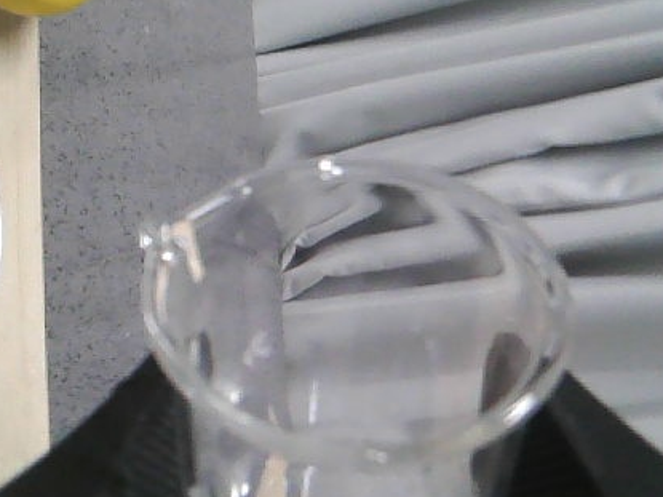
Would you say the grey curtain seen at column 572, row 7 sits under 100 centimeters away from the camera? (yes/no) yes
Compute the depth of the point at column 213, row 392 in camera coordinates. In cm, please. 8.8 centimeters
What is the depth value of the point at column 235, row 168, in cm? 64.6 centimeters
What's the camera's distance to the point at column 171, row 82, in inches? 21.8 inches
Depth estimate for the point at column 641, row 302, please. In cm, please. 59.6 centimeters
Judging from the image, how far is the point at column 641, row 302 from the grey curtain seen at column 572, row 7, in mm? 254 millimeters
